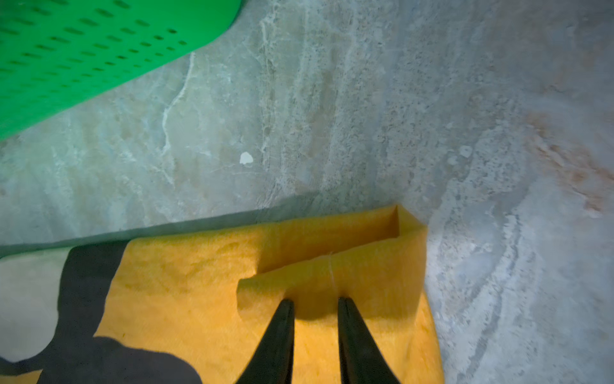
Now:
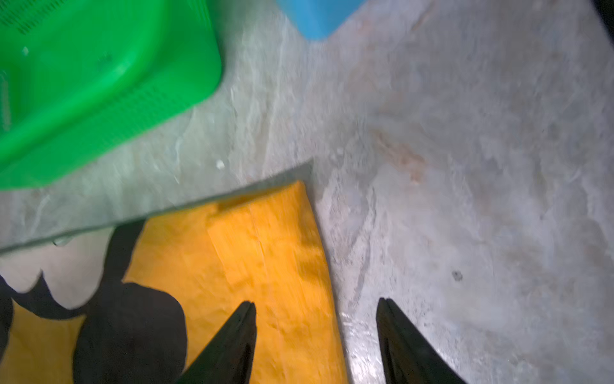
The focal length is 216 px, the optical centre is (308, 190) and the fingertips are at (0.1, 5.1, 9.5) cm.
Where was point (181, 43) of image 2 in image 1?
out of view
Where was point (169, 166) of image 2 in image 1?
[154, 155]
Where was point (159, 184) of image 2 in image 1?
[138, 183]
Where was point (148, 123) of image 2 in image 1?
[109, 79]
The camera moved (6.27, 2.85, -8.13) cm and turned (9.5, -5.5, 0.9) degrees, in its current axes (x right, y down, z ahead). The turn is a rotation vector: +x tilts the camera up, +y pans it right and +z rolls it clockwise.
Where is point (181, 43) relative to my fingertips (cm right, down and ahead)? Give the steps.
In image 1: out of view, so can't triangulate
Depth ≈ 16.8 cm
Right of the camera ≈ -10.0 cm
Down from the camera ≈ -10.7 cm
Offset = (right, down, depth) - fingertips = (-10.0, -10.7, 16.8) - (0.1, 5.1, 9.5) = (-10.1, -15.8, 7.3) cm
Between the fingers? no
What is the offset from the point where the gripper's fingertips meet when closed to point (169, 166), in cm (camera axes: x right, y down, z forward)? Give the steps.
In image 1: (154, 155)
Lens distortion: small
Corrected for the turn = (154, 155) rotated by (-9.5, 5.5, -0.9) degrees = (185, 194)
Parallax in y = 194 - 166 = 28 px
Pixels from centre = 194 - 190 = 4 px
Depth = (focal length × move down - pixels from centre × move ahead) / parallax = (216 × 2.85 - 4 × (-8.13)) / 28 = (615.6 - (-32.52)) / 28 = 648.12 / 28 = 23.1 cm
Right of the camera ≈ -14.9 cm
Down from the camera ≈ -2.4 cm
Offset = (right, down, depth) - fingertips = (-14.9, -2.4, 23.1) - (0.1, 5.1, 9.5) = (-15.0, -7.5, 13.6) cm
Between the fingers? no
